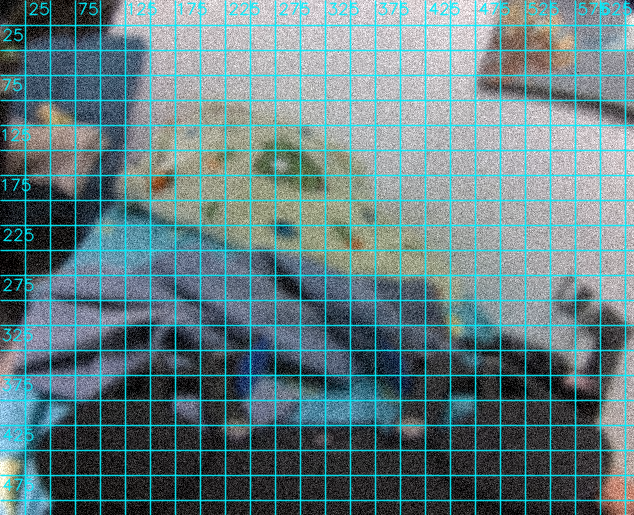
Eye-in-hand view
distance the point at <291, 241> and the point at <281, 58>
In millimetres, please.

828 mm

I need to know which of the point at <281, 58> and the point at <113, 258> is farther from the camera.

the point at <281, 58>

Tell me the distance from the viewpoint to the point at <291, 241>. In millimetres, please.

582 mm

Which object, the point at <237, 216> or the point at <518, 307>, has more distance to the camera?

the point at <518, 307>

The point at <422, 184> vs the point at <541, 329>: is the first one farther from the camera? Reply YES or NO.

YES

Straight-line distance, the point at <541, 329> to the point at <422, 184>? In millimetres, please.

779 mm

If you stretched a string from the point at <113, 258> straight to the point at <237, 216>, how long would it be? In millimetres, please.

257 mm

